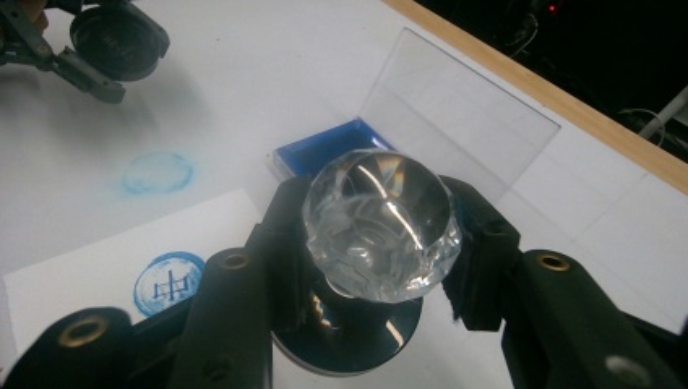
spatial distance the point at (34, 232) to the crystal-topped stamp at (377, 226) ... 245 millimeters
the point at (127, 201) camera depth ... 243 millimeters
